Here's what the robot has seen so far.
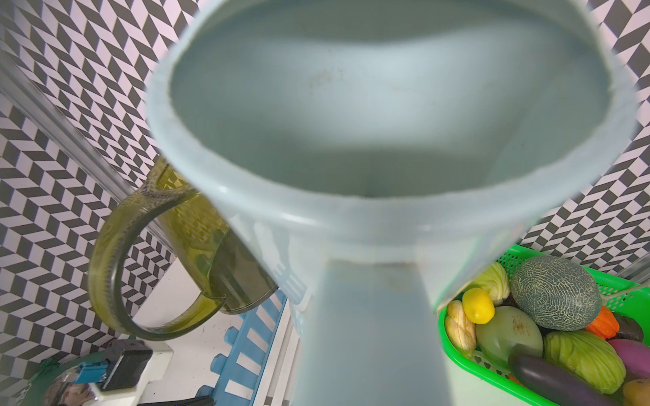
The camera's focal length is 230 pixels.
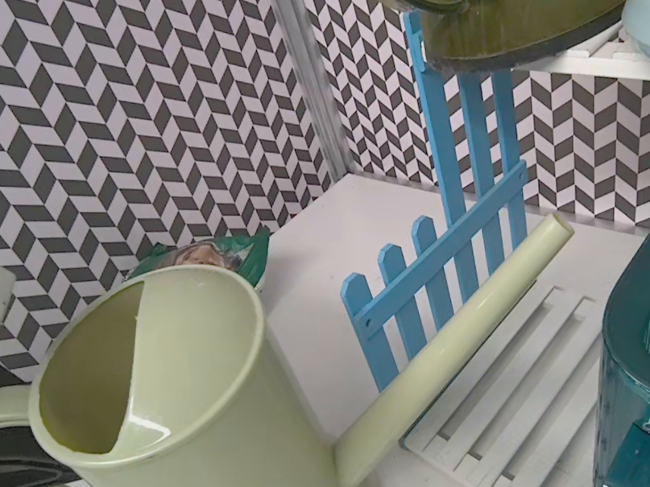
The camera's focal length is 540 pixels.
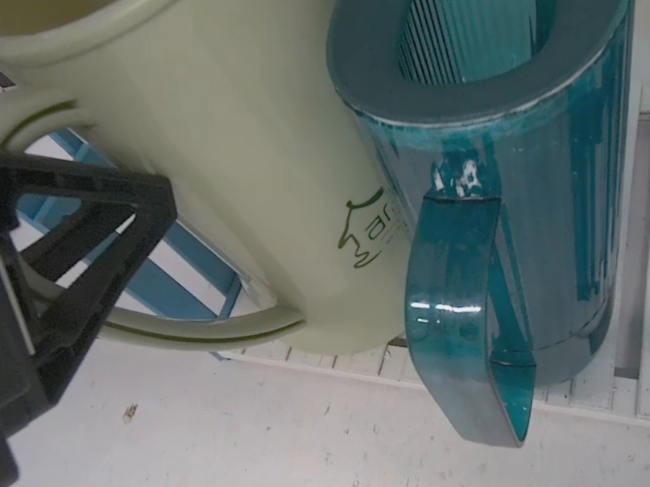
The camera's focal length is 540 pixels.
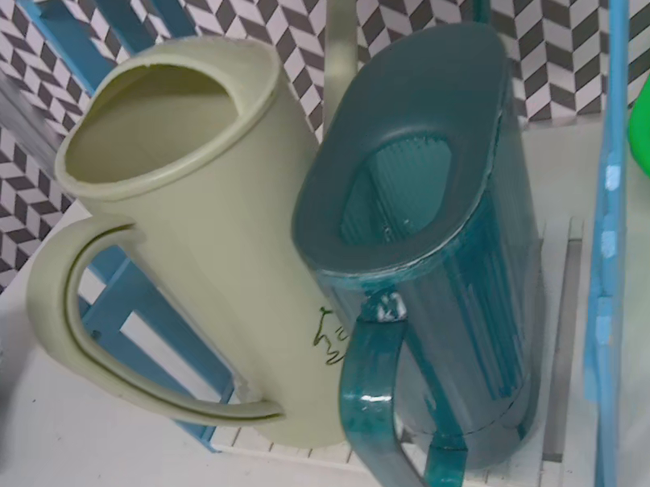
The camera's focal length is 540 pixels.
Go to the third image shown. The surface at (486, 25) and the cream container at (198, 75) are 9.7 cm apart.
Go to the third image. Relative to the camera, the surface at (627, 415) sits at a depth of 24.6 cm.
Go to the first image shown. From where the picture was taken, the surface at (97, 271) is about 14.1 cm away.
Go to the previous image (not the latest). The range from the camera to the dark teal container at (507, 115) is 13.1 cm.
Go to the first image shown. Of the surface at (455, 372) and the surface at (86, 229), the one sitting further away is the surface at (86, 229).
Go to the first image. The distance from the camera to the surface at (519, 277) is 41.0 cm.
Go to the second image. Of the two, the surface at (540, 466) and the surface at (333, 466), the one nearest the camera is the surface at (333, 466).
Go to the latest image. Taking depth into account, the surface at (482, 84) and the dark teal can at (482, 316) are 10.0 cm apart.
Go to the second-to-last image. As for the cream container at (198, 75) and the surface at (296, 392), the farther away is the surface at (296, 392).
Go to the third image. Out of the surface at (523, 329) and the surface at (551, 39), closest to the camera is the surface at (551, 39).
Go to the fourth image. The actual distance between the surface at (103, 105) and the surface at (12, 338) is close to 39.3 cm.
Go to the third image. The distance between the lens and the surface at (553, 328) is 21.0 cm.
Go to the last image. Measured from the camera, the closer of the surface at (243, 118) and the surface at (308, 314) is the surface at (243, 118).
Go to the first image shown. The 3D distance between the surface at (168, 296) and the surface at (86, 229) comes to 22.3 cm.
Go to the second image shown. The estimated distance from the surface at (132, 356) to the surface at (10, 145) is 40.6 cm.
